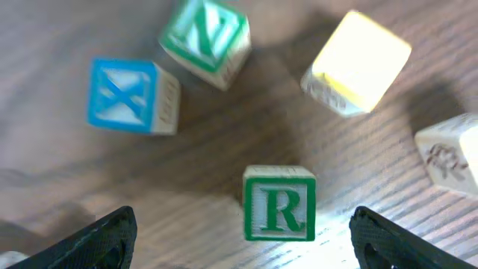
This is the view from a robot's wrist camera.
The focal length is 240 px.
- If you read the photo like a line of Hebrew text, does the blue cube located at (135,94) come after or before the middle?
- after
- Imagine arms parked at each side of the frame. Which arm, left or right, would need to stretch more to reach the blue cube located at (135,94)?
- right
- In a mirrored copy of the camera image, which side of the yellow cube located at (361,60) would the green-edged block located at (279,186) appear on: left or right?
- right
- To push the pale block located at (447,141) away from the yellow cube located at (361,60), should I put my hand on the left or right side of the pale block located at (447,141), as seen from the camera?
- left
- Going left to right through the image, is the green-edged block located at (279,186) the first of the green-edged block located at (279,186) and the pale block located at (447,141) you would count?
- yes
